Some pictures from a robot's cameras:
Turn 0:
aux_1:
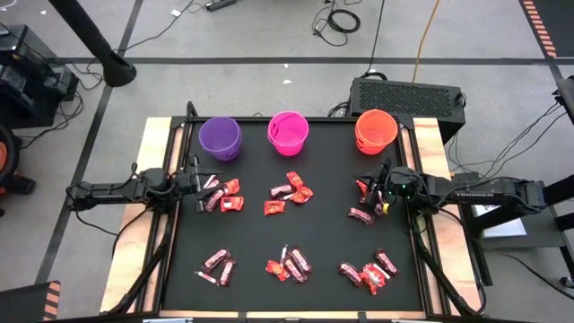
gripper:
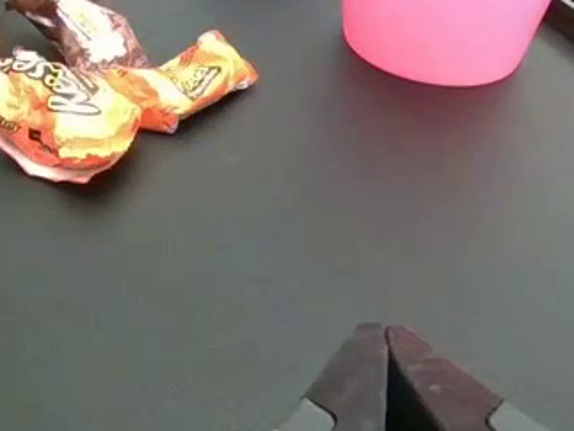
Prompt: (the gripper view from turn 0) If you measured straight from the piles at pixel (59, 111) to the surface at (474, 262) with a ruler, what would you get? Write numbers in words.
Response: eighteen centimetres

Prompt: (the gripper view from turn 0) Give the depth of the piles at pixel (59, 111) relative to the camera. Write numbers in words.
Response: twenty-four centimetres

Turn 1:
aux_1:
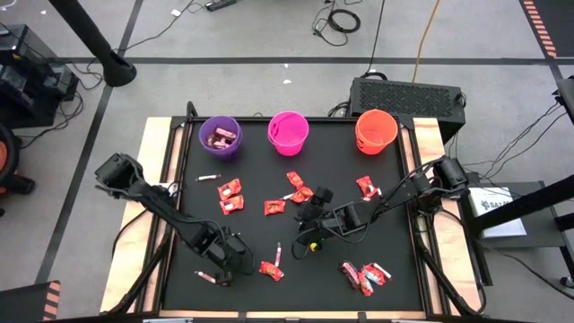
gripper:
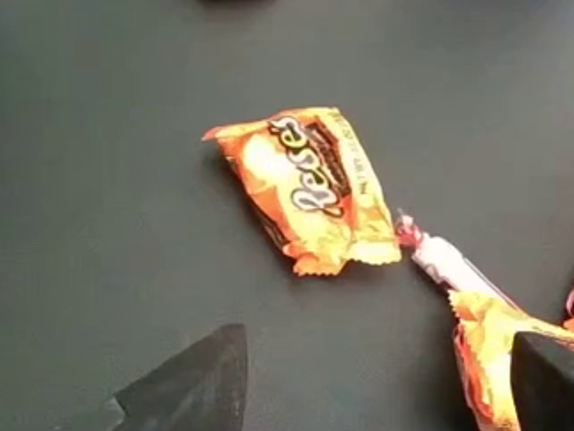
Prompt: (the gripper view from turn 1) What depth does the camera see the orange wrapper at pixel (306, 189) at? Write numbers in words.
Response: twenty centimetres

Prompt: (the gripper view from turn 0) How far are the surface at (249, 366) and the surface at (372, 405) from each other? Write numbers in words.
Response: twelve centimetres

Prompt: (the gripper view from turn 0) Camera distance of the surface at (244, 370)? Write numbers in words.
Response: eighteen centimetres

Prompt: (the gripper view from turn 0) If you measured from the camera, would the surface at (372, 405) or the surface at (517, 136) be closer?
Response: the surface at (372, 405)

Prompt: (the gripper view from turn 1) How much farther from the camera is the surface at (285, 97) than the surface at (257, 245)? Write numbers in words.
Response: four centimetres

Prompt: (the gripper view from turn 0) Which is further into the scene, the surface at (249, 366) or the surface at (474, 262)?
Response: the surface at (474, 262)

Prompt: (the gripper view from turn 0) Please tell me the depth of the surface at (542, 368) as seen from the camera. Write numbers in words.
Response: nineteen centimetres

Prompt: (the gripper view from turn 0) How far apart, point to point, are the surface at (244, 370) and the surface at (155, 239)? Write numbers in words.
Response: seven centimetres

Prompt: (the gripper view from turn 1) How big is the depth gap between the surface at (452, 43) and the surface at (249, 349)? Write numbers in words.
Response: nine centimetres

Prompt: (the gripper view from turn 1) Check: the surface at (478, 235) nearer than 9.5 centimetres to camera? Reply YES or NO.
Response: NO

